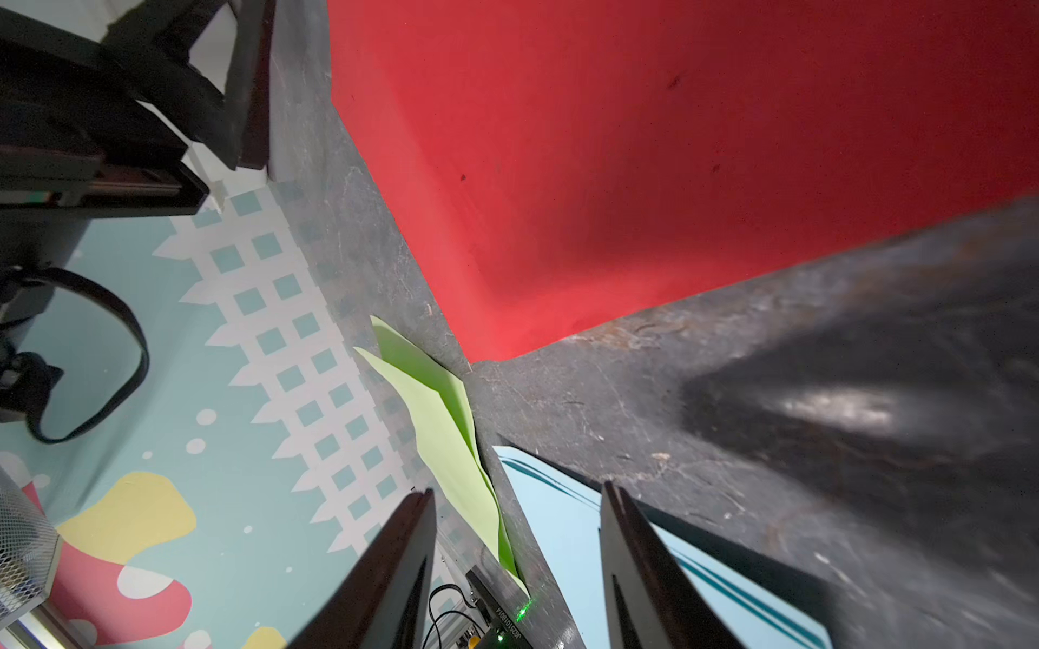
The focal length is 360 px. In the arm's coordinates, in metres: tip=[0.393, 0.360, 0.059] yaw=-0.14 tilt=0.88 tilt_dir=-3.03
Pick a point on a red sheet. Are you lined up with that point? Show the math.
Red sheet: pixel (615, 156)
Spot straight below the gripper: (618, 424)
Gap right in the image: about -0.015 m
Gap up in the image: about 0.076 m
Image right, in the arm's axes = (cos(yaw), sin(yaw)) = (cos(-0.14), sin(-0.14)) = (0.990, -0.140)
Image up, in the arm's axes = (-sin(yaw), cos(yaw)) = (0.140, 0.990)
Move = gap right * image right + gap up * image up = -0.015 * (0.990, -0.140) + 0.076 * (0.140, 0.990) = (-0.004, 0.077) m
New position = tip + move = (0.393, 0.360) + (-0.004, 0.077) = (0.389, 0.437) m
Distance to move = sqrt((-0.004)^2 + 0.077^2) = 0.077 m
Lined up (within 0.02 m)? 0.077 >= 0.02, so no
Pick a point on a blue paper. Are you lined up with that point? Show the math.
Blue paper: pixel (763, 620)
Spot straight below the gripper: (618, 424)
Gap right in the image: about 0.054 m
Gap up in the image: about -0.018 m
Image right, in the arm's axes = (cos(yaw), sin(yaw)) = (cos(-0.14), sin(-0.14)) = (0.990, -0.140)
Image up, in the arm's axes = (-sin(yaw), cos(yaw)) = (0.140, 0.990)
Move = gap right * image right + gap up * image up = 0.054 * (0.990, -0.140) + (-0.018) * (0.140, 0.990) = (0.051, -0.025) m
New position = tip + move = (0.393, 0.360) + (0.051, -0.025) = (0.444, 0.335) m
Distance to move = sqrt(0.051^2 + (-0.025)^2) = 0.057 m
Lined up (within 0.02 m)? 0.057 >= 0.02, so no
